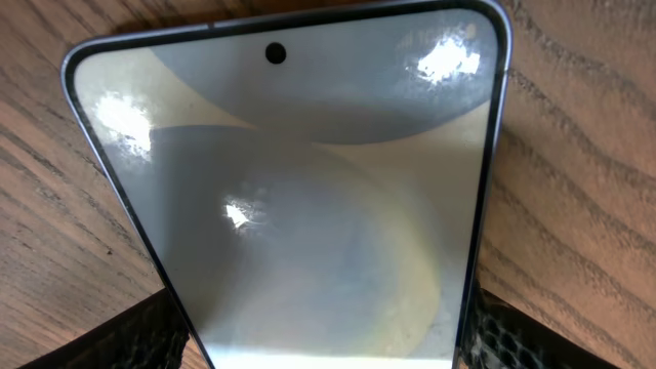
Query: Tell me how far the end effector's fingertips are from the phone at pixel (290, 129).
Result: 5.5 cm
